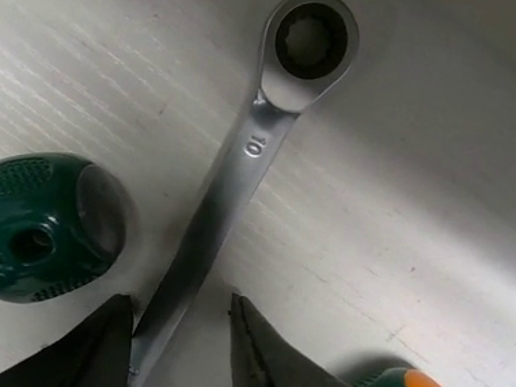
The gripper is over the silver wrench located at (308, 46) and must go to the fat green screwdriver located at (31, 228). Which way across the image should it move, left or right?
left

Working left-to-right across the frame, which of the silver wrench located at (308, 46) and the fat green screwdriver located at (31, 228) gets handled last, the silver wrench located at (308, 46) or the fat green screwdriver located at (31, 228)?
the silver wrench

